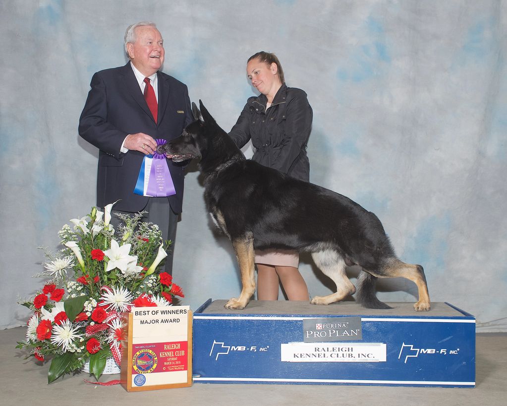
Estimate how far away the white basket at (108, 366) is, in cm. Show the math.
Edge pixels: (81, 370), (119, 367)
Physical size ≈ 28.8 cm
Apparent size = √((119 - 81)² + (370 - 367)²) = 38 px
Focal length ≈ 440 px
Depth = focal length × physical size / apparent size = 440 × 28.8 / 38 = 333.5 cm
